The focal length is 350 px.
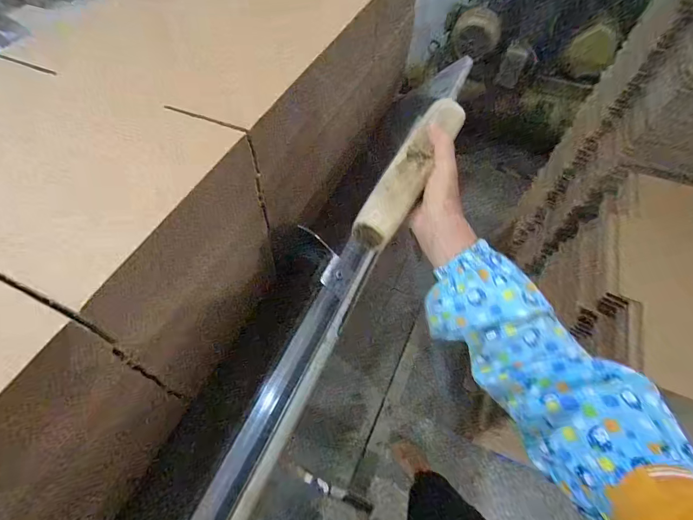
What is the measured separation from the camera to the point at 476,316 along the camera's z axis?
0.347 m

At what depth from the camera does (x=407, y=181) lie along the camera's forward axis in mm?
385

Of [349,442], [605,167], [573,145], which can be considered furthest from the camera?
[349,442]

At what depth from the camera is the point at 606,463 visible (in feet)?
0.841

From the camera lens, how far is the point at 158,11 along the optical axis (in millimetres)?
702

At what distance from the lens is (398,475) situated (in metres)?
1.187

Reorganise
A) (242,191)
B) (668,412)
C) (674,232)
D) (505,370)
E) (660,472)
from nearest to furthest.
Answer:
(660,472), (668,412), (505,370), (242,191), (674,232)

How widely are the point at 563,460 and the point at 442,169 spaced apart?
0.290m

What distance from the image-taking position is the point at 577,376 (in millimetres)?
317

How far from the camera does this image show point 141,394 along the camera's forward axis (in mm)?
413

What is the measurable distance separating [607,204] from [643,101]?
22.6 cm

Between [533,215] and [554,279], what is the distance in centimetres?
42.1

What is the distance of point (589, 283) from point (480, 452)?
2.592 ft

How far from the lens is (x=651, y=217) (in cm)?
63.7

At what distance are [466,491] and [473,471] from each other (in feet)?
0.246

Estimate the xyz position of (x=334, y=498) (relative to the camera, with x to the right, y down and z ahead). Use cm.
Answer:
(-3.9, 80.5, 117.4)

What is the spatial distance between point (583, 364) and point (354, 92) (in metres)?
0.593

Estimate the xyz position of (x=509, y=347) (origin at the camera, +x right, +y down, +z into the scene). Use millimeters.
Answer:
(164, 88, 350)

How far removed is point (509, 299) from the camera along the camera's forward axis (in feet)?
1.112

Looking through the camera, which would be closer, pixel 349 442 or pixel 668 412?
pixel 668 412

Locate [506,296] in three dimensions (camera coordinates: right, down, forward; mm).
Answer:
(157, 35, 340)

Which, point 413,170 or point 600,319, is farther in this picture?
point 600,319

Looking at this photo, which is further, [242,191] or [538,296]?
[242,191]
